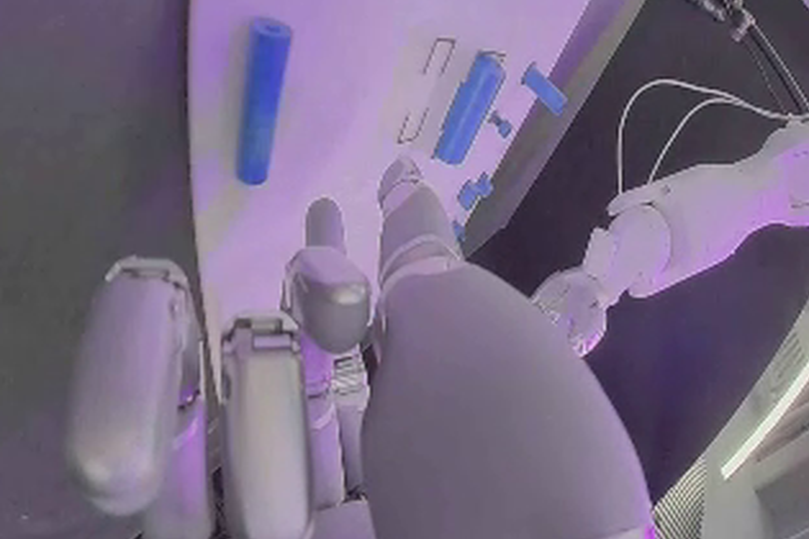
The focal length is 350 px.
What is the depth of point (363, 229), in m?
0.262
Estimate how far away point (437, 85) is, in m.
0.189
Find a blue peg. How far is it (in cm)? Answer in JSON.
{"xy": [263, 101], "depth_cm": 10.5}
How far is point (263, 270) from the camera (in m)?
0.195
